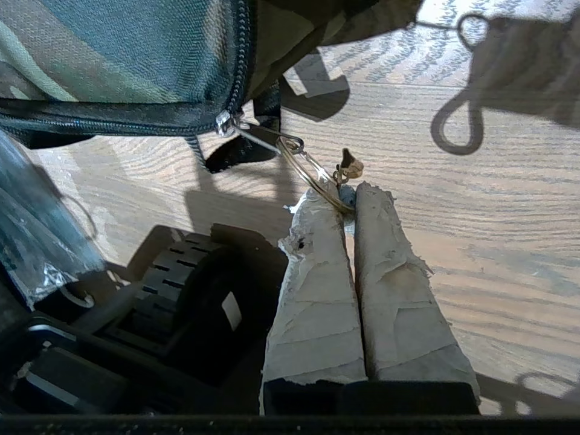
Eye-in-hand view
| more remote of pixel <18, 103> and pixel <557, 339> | Pixel <557, 339>. |
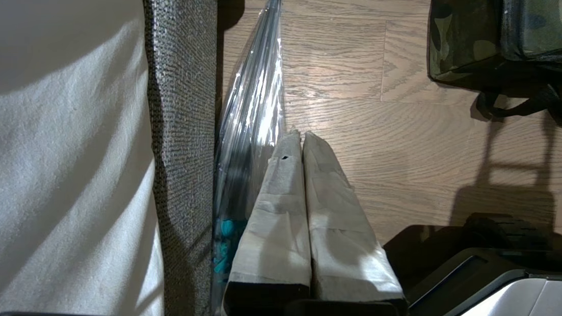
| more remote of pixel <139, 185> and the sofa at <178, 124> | The sofa at <178, 124>. |
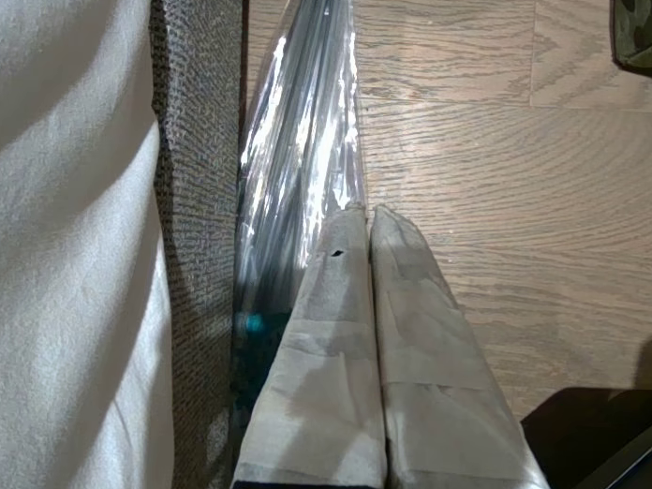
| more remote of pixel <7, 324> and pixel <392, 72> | Pixel <392, 72>. |
